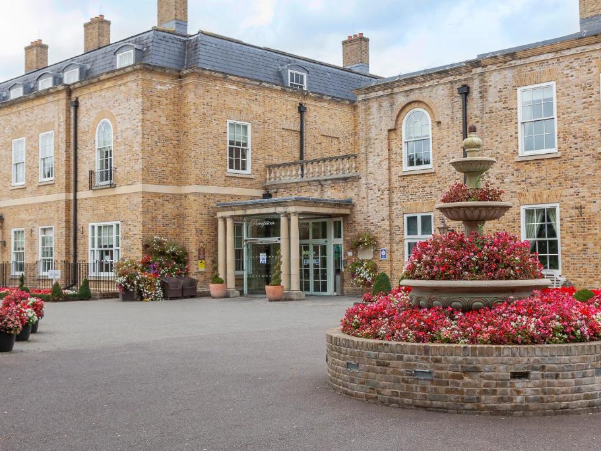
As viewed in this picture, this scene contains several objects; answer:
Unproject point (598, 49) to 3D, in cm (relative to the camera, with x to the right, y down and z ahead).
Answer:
(792, -469, 1898)

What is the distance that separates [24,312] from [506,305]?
9.19 meters

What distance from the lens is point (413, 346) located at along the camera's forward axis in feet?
24.7

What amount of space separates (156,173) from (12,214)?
9.67 m

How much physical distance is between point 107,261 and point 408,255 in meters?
11.4

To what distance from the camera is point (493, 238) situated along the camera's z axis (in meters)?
8.55

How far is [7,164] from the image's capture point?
32.0 m

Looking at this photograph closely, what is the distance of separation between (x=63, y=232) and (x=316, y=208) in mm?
10957

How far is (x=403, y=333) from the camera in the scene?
7925mm

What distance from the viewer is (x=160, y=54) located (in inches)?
1053

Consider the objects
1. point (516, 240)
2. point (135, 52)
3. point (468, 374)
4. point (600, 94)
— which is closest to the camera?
point (468, 374)

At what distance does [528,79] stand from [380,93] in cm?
525

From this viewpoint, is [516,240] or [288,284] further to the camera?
[288,284]

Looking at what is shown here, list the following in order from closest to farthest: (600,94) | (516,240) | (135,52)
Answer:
(516,240) → (600,94) → (135,52)

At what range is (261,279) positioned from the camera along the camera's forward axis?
27378 mm

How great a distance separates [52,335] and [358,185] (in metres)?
12.7

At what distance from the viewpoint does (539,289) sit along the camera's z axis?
28.2 ft

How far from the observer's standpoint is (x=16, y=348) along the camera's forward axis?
41.5 feet

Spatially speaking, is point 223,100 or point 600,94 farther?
point 223,100

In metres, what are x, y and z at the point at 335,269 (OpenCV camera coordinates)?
(1.25, 1.56, 25.43)

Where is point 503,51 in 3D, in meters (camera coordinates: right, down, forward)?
(6.02, -5.16, 21.15)

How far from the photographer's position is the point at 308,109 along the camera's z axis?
30160mm

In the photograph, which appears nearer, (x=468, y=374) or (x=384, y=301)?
(x=468, y=374)
